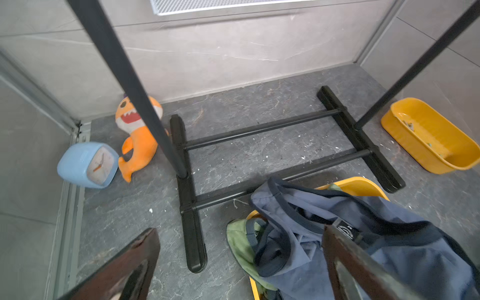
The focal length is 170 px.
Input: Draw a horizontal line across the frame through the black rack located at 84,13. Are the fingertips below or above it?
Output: Below
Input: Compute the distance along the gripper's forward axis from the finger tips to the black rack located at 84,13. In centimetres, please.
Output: 10.7 centimetres
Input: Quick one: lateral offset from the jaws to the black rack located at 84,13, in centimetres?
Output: Left by 12.9 centimetres
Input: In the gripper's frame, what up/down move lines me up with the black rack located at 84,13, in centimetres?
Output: Up by 11.5 centimetres
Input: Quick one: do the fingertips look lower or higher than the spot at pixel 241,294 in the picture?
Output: Higher
